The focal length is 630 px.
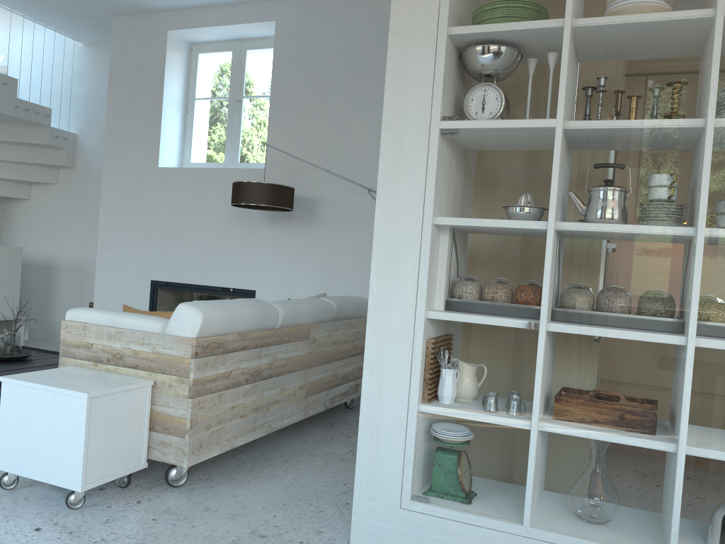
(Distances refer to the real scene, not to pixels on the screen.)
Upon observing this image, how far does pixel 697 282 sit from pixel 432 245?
0.86 m

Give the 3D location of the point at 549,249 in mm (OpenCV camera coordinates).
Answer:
(630, -102, 2111)

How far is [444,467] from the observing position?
7.40 feet

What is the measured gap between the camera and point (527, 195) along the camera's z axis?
7.07 ft

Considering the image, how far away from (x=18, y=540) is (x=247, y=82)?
440 centimetres

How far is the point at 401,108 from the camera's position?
2.32 m

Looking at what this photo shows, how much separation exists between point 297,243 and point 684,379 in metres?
3.58

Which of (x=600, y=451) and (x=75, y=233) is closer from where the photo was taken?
(x=600, y=451)

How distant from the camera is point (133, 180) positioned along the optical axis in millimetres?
5786

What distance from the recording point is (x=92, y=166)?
6.68 meters

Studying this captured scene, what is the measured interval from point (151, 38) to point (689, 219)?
5179 mm

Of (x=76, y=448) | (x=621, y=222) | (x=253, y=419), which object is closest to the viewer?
(x=621, y=222)

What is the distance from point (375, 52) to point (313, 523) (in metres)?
3.60

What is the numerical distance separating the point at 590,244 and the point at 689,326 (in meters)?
0.39

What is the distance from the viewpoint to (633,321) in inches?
79.6

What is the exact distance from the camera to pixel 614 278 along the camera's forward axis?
205 centimetres

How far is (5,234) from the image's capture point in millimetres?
7171

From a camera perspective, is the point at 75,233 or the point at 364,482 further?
the point at 75,233

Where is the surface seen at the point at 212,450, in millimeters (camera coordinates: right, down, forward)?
(-703, 798, 2934)

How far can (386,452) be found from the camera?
233 cm

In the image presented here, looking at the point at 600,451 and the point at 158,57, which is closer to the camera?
the point at 600,451

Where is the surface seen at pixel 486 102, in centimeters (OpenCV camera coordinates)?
(44, -63, 221)

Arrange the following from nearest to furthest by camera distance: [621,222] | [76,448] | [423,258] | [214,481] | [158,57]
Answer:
[621,222]
[423,258]
[76,448]
[214,481]
[158,57]
